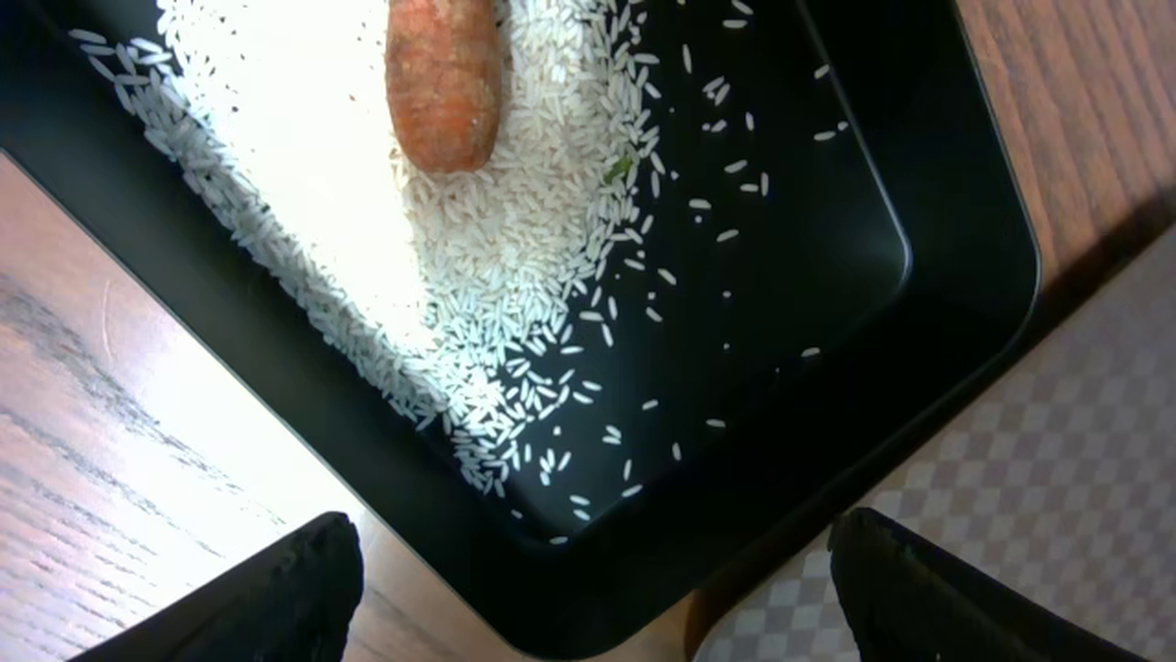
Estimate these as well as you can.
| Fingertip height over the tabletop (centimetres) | 9 |
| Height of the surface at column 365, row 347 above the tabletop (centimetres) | 0 |
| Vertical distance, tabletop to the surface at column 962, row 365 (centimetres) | 3 |
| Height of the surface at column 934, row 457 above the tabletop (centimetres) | 0 |
